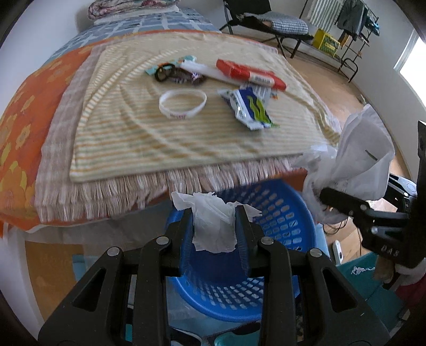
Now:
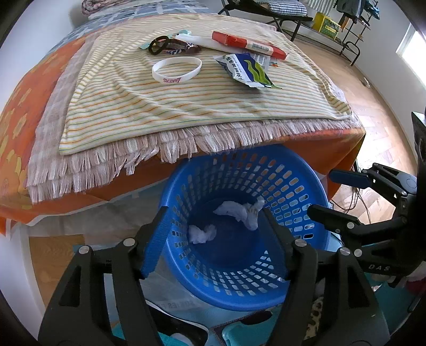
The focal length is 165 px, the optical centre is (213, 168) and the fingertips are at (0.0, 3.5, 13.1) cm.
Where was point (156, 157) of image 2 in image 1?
[166, 195]
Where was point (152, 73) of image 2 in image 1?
[159, 106]
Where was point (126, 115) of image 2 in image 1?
[135, 149]
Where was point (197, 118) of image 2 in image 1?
[202, 158]
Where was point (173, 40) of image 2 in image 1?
[179, 69]
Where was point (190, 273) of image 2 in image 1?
[188, 287]
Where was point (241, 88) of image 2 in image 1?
[242, 126]
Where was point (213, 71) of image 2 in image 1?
[217, 106]
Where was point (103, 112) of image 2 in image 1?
[112, 143]
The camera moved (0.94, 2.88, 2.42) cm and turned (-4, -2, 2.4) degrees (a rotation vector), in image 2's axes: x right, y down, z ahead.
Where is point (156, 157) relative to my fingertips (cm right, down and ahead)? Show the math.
In image 1: (166, 195)
Lens distortion: small
Without the rotation = (166, 195) rotated by (4, 2, -2.4) degrees = (173, 185)
Disparity in y = 185 - 157 = 28 px
Pixels from centre = 185 - 168 = 17 px
Depth = (focal length * move down - pixels from centre * move ahead) / disparity = (165 * 2.88 - 17 * 2.42) / 28 = (475.2 - 41.14) / 28 = 434.06 / 28 = 15.5 cm
Right of the camera: about -5.6 cm
Down from the camera: about -1.0 cm
Offset = (right, down, depth) - fingertips = (-5.6, -1.0, 15.5) - (0.0, 3.5, 13.1) = (-5.6, -4.5, 2.4) cm
Would closing now pinch that exact spot? no
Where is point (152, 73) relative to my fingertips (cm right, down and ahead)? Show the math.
In image 1: (159, 106)
Lens distortion: too large to triangulate
Depth: about 18.7 cm
Right of the camera: about -8.4 cm
Down from the camera: about -13.0 cm
Offset = (right, down, depth) - fingertips = (-8.4, -13.0, 18.7) - (0.0, 3.5, 13.1) = (-8.4, -16.5, 5.6) cm
Would closing now pinch that exact spot? no
